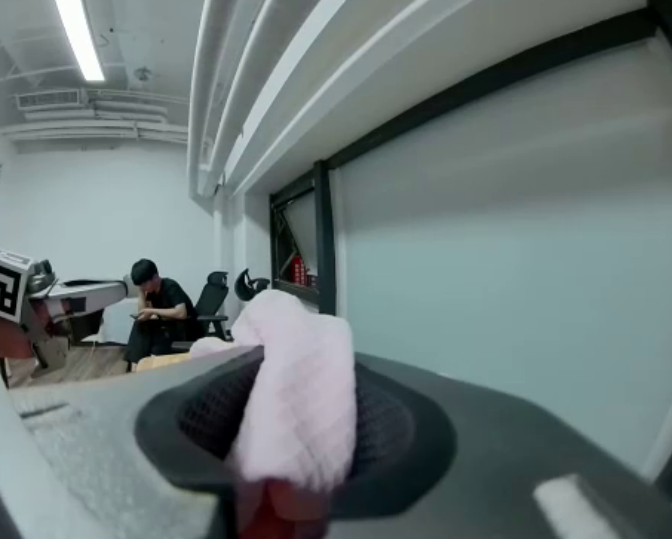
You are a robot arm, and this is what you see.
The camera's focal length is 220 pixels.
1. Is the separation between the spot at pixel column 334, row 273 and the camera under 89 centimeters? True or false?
false
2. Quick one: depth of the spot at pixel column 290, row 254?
Approximately 228 centimeters.
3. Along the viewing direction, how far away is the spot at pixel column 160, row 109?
182 centimeters, roughly.
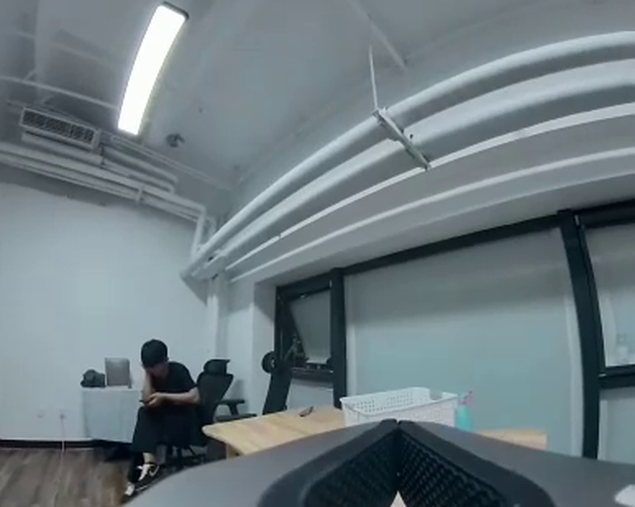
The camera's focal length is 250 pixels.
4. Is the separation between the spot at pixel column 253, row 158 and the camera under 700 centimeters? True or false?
true
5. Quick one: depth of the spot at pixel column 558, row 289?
Approximately 91 centimeters.
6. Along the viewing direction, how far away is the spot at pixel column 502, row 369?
102 centimeters, roughly.
